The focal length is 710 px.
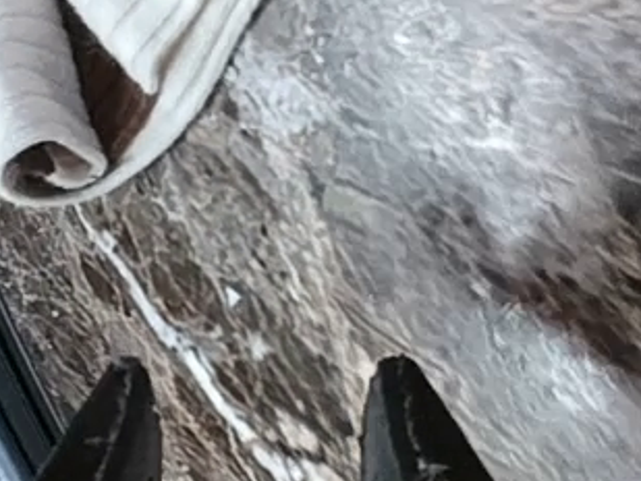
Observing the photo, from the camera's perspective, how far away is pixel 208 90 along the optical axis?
0.405 feet

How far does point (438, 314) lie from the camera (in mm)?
114

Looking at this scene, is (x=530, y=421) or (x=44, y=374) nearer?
(x=530, y=421)

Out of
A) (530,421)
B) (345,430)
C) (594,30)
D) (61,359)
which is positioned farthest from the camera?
(61,359)

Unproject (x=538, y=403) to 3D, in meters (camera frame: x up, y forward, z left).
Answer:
(-0.026, 0.109, -0.035)

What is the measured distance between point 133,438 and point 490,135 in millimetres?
63

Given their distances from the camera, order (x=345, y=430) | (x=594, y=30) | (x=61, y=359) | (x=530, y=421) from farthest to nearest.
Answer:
(x=61, y=359)
(x=345, y=430)
(x=530, y=421)
(x=594, y=30)

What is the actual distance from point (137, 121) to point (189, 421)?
7.4cm

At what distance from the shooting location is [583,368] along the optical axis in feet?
0.34

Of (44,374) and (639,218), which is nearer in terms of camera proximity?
(639,218)

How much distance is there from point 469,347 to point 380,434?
0.04 metres

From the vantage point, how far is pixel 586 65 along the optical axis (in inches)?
3.43

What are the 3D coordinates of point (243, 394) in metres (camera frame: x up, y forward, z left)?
(-0.033, 0.149, 0.016)

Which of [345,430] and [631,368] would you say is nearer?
[631,368]

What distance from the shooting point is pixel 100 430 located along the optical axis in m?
0.06

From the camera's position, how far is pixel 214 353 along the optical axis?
15.0 centimetres

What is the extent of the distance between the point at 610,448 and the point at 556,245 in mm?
35

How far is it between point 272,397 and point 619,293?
0.07m

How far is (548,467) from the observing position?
112 millimetres

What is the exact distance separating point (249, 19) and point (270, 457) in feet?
0.30

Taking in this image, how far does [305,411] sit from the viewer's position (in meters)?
0.14

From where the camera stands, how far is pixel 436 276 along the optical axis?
0.367 ft

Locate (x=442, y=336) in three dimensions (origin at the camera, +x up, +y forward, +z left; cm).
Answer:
(-1.6, 11.5, -2.0)
